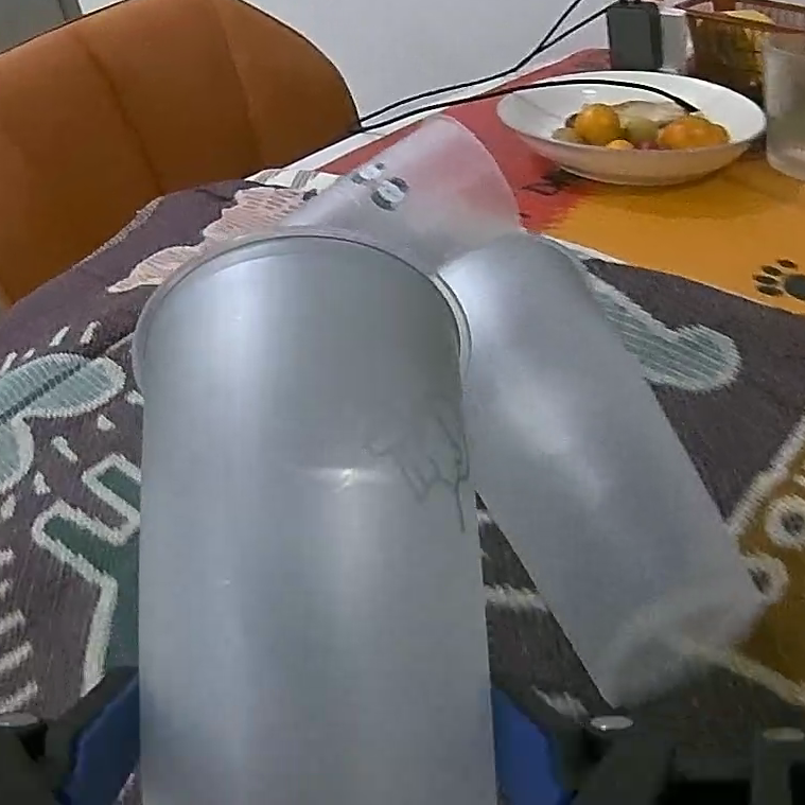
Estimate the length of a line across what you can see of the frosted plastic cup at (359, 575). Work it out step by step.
True size ≈ 6.1 cm
Edges: (140, 584), (479, 571)
Size in pixels = √((479 - 140)² + (584 - 571)²) = 339 px
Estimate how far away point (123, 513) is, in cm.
32.7
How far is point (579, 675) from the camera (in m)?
0.23
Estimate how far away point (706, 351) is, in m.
0.31
